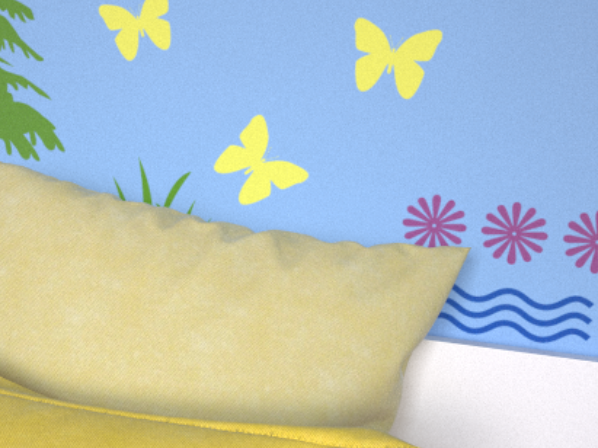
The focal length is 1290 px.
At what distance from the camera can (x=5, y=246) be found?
4.63ft

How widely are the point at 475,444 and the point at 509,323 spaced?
0.16m

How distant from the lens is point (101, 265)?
1.37 m

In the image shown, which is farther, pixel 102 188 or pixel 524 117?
pixel 102 188

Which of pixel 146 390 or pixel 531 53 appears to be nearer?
pixel 146 390

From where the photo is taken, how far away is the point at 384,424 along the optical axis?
55.4 inches

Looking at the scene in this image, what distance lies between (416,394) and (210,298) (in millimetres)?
315

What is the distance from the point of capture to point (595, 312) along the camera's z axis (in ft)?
5.11

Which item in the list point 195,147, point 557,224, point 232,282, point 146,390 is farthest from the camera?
point 195,147

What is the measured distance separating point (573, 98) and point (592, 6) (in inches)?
4.3

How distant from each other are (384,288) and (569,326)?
0.28 metres

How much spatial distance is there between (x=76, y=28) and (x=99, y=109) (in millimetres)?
116

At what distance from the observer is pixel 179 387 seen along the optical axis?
1.29 metres

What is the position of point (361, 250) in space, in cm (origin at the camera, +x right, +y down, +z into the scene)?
(7, 3, 144)

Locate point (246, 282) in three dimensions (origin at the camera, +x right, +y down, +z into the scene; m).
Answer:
(-0.06, 0.06, 1.37)

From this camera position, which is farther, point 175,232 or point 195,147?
point 195,147

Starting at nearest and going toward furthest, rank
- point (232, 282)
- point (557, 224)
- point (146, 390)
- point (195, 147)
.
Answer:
point (146, 390)
point (232, 282)
point (557, 224)
point (195, 147)

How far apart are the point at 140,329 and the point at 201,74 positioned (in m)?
0.47

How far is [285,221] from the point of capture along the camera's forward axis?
165cm

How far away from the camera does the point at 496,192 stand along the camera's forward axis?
159 cm

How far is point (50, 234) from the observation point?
55.3 inches

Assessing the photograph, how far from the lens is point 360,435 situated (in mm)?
1073

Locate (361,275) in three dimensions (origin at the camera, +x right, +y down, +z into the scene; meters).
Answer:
(0.07, 0.06, 1.41)
